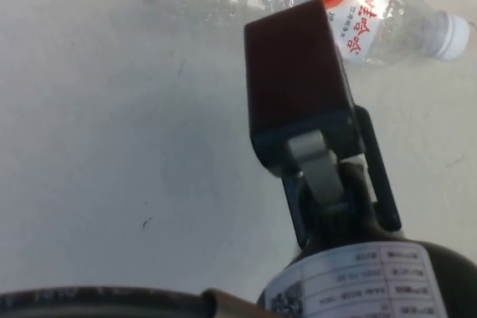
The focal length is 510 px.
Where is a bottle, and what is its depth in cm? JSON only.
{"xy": [382, 22], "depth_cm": 33.1}
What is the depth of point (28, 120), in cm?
43.0
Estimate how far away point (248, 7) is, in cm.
32.7
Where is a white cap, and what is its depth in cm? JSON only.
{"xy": [458, 32], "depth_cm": 35.6}
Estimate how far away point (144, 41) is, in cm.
39.3
